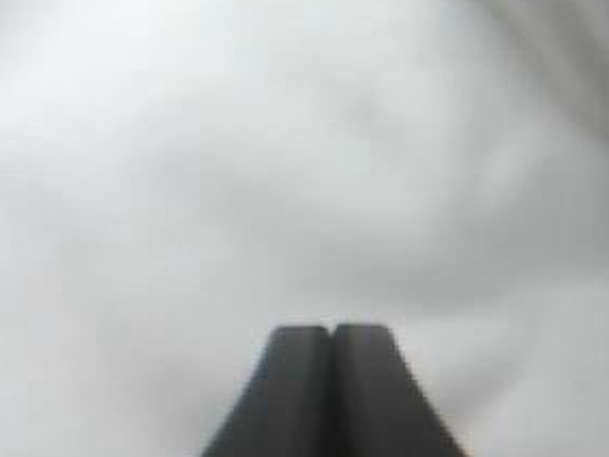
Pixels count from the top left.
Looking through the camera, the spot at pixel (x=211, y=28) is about 17 cm away.
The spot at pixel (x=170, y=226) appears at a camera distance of 17 cm.
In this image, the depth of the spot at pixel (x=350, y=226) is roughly 17 cm.
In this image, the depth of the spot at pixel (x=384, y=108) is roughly 17 cm.
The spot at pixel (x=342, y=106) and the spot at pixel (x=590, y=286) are 5 cm apart.
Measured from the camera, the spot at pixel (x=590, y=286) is 18 cm away.
